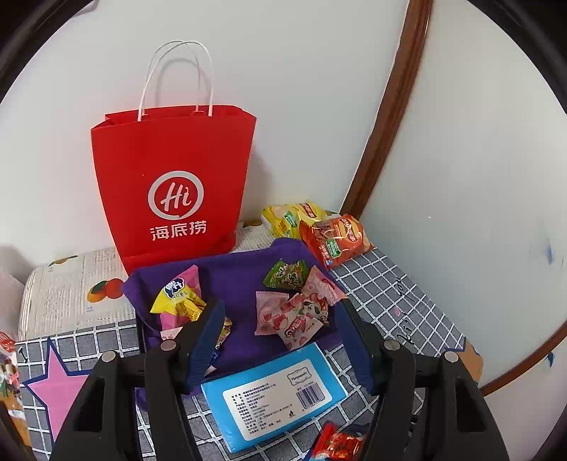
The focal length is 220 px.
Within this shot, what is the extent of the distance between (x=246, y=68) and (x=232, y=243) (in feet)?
1.116

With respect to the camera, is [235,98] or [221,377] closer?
[221,377]

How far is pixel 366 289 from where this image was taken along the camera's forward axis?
44.0 centimetres

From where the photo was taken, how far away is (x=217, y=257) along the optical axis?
1.229ft

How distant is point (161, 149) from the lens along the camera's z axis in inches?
8.71

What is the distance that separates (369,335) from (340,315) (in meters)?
0.027

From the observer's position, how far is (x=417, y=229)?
0.576 m

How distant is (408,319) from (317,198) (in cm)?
43.3

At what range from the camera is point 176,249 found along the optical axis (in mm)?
347

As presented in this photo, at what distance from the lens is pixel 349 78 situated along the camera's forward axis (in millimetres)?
395

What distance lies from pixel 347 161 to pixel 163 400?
68.4 cm

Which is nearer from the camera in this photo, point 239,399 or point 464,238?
point 239,399

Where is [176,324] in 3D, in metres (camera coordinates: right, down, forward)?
(-0.137, 0.102, 0.252)

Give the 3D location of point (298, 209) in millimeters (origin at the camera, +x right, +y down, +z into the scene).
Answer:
(43, -92, 521)

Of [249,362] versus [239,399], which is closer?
[239,399]

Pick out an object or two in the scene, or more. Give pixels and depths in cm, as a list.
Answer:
- purple cloth (234, 280): 37.8 cm

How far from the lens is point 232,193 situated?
13.01 inches

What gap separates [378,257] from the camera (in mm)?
544
